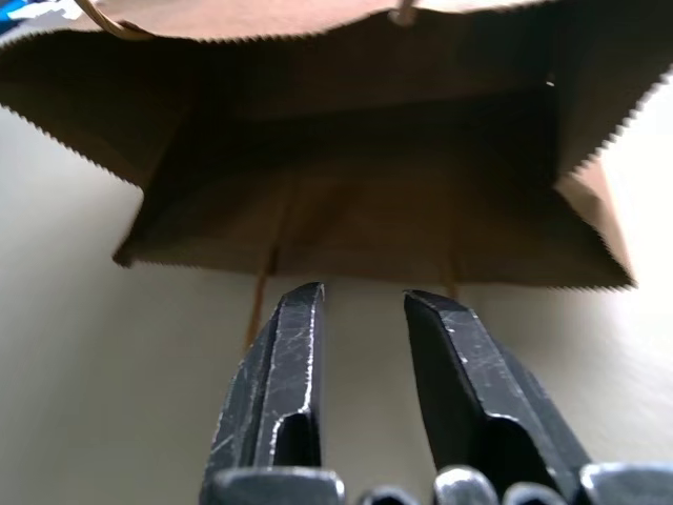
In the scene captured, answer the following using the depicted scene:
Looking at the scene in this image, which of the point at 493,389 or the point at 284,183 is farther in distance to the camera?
the point at 284,183

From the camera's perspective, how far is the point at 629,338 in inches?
5.09

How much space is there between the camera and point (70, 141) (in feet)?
0.506

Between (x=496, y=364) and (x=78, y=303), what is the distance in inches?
8.40

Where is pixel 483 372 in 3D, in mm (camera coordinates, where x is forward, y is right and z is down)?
(63, 23, 18)

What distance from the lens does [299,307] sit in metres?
0.077

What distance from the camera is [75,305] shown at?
0.211 metres

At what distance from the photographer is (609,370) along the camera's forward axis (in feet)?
0.413

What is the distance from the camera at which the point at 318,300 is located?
0.082m

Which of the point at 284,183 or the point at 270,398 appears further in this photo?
the point at 284,183

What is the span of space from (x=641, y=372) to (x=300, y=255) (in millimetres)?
122

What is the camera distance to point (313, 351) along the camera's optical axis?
2.61 inches

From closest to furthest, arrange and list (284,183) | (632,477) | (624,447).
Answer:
1. (632,477)
2. (624,447)
3. (284,183)

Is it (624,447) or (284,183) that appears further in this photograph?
(284,183)

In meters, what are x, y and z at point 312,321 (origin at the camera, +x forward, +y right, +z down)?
(0.073, -0.003, 0.012)

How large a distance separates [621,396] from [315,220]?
12.2 centimetres

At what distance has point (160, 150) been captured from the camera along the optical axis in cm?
18.3

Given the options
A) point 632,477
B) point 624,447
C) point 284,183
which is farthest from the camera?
point 284,183

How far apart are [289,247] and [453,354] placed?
0.386 ft

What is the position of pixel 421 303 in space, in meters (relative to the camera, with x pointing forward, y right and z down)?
(0.083, 0.018, 0.010)

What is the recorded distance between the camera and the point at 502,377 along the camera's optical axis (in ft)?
0.206

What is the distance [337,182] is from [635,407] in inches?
5.14

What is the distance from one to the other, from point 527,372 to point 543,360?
0.078 metres
